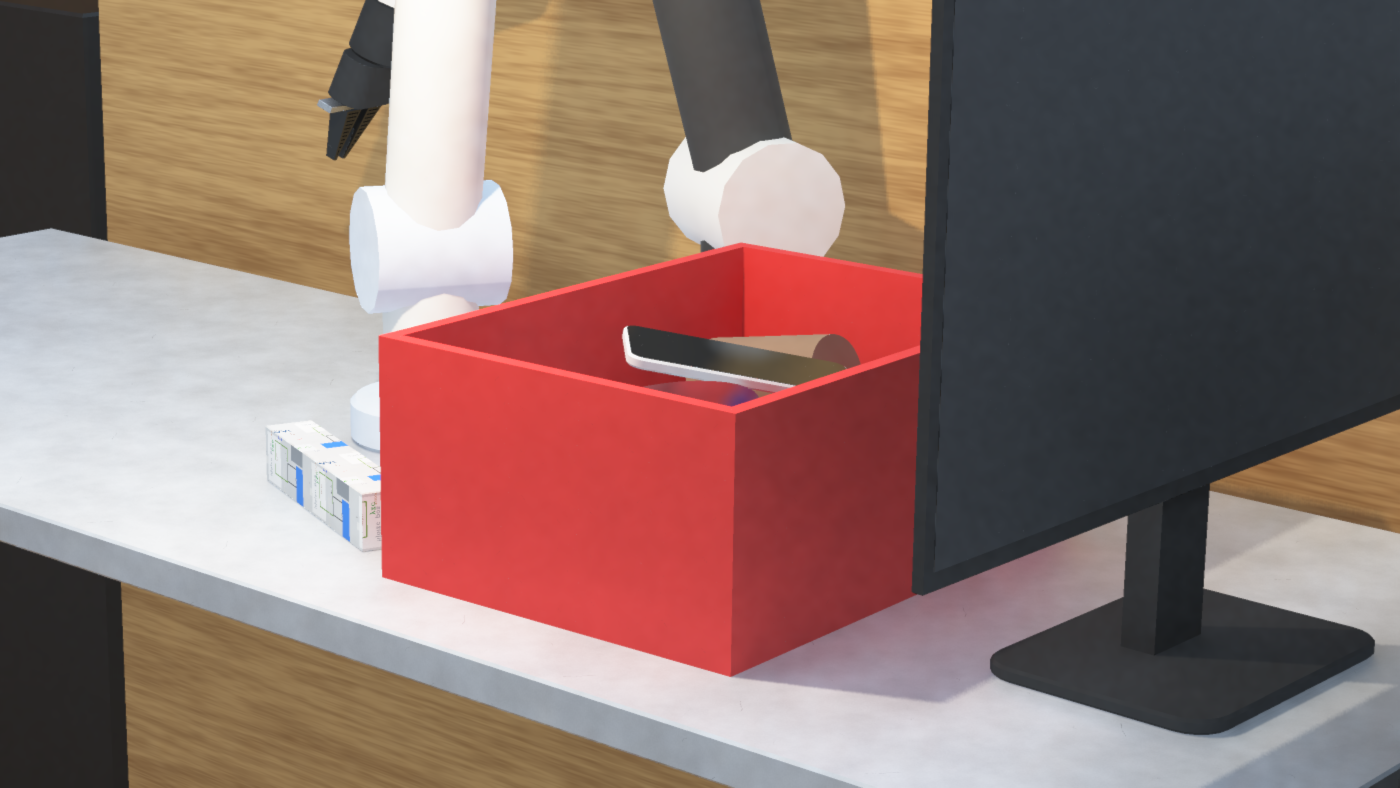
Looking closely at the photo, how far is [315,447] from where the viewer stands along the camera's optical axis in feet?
7.06

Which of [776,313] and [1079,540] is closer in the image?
[1079,540]

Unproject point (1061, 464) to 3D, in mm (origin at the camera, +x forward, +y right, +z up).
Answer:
(1702, 210, -41)

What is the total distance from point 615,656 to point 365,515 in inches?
10.80

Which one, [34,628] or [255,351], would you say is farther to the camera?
[34,628]

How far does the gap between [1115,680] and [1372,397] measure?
0.32 m

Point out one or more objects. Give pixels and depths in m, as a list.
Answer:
- monitor [1151,314]: 1.747 m
- box [327,480]: 2.099 m

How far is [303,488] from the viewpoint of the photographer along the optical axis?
214.6 cm

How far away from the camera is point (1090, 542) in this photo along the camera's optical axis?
2.10 metres

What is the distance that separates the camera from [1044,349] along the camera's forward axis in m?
1.67

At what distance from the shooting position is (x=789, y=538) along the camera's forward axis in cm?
184.8

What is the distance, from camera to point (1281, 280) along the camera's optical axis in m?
1.86

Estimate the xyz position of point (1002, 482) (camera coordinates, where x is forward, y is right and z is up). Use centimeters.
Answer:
(165.8, 17.1, -5.0)

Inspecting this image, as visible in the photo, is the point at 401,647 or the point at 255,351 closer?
the point at 401,647

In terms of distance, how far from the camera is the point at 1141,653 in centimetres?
184.6

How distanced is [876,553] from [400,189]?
0.53 m

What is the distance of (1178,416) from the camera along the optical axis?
5.881ft

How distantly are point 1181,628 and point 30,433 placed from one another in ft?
3.18
